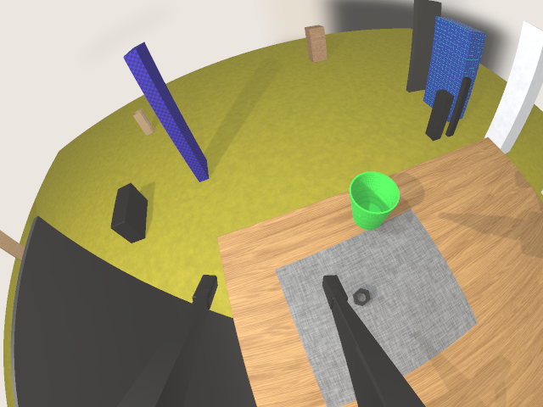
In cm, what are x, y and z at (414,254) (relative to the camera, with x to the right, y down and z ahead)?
(25.9, 9.3, 35.4)

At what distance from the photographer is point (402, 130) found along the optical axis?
1.78 meters

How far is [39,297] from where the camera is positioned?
22.3 centimetres

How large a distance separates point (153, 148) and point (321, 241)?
2.58m

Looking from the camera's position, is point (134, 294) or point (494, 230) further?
point (134, 294)

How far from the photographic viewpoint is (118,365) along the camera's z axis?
328 mm

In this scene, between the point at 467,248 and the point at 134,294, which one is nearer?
the point at 467,248

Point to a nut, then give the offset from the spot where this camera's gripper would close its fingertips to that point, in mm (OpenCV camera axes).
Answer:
(363, 292), offset (150, 95, 196)

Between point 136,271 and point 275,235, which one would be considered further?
point 136,271

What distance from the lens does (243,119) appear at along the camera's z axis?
2.31 m

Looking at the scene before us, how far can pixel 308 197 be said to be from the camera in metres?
1.59

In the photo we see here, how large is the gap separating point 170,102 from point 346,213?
1491 mm

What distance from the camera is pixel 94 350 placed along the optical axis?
11.43 inches

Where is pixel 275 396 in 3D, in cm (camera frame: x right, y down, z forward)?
(0.6, 30.3, 27.2)

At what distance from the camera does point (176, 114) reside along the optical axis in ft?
4.87

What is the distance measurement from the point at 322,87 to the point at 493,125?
1.88m

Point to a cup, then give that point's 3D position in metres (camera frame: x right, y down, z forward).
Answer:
(372, 198), at (0.197, -0.009, 0.419)

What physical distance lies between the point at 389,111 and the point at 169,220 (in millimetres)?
2275

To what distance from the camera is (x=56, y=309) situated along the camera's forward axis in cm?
25.0
